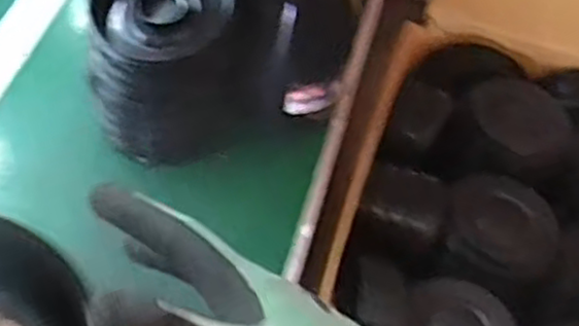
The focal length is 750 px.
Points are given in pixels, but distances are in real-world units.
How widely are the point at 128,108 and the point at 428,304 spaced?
0.351 meters

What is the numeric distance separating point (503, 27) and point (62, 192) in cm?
61.5

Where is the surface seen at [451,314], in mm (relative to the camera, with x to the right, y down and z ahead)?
(157, 148, 753)

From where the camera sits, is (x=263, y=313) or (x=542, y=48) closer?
(x=263, y=313)

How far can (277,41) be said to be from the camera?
0.687 m

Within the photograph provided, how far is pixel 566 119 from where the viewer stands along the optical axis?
875 millimetres

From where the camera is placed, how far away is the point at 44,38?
75.3 cm

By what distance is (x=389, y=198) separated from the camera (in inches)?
31.38

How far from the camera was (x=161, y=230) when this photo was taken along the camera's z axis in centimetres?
33.7

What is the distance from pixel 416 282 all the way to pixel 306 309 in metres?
0.474

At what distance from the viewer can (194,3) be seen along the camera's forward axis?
24.66 inches

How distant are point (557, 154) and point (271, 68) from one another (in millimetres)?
348

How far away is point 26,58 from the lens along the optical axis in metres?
0.744

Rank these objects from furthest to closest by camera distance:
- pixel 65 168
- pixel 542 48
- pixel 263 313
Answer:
pixel 542 48 → pixel 65 168 → pixel 263 313

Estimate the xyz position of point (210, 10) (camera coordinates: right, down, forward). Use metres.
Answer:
(-0.066, -0.128, 0.627)

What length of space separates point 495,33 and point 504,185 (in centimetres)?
26.7

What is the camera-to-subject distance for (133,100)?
0.649m

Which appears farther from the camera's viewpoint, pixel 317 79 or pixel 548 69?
pixel 548 69

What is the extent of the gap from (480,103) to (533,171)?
3.64 inches

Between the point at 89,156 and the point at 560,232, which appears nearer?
the point at 89,156

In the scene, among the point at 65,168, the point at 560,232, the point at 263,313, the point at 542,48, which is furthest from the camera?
the point at 542,48

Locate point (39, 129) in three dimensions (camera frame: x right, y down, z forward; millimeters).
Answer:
(-242, -33, 710)

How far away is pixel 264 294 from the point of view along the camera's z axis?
31.4 cm
